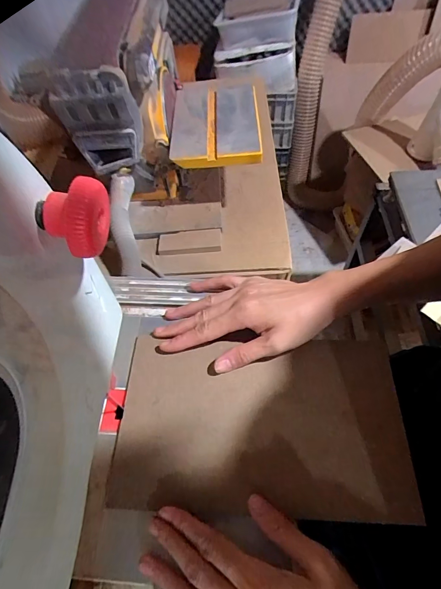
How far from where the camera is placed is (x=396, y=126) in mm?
1471

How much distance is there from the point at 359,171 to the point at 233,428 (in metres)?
1.46

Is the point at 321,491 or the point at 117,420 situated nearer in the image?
the point at 321,491

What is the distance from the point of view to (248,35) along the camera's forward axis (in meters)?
1.35

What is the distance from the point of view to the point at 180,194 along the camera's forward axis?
2.256ft

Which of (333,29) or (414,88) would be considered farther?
(333,29)

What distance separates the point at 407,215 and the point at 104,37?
74.1cm

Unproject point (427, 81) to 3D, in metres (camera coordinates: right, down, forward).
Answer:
(0.786, -0.806, 1.310)

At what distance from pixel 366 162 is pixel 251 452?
1.46 metres

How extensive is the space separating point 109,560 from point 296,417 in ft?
0.61

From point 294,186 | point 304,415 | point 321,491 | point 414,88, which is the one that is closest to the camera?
point 321,491

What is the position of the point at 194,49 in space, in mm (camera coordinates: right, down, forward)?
(-110, -1043, 1476)

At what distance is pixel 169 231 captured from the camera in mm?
648

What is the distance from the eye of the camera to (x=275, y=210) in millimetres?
681

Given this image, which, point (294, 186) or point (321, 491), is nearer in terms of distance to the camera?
point (321, 491)

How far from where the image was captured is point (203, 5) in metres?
1.29

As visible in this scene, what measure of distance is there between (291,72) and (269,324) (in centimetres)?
151.6

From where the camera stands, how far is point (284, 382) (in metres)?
0.32

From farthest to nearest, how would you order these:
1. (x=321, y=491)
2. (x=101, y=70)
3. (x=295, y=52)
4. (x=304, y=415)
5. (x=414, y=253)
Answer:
(x=295, y=52) → (x=101, y=70) → (x=414, y=253) → (x=304, y=415) → (x=321, y=491)

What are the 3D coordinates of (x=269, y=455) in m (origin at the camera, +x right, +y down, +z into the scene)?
(0.042, 0.137, 0.295)

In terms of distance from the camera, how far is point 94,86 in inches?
19.12

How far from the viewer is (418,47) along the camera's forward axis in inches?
46.25

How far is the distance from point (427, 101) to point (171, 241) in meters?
1.39
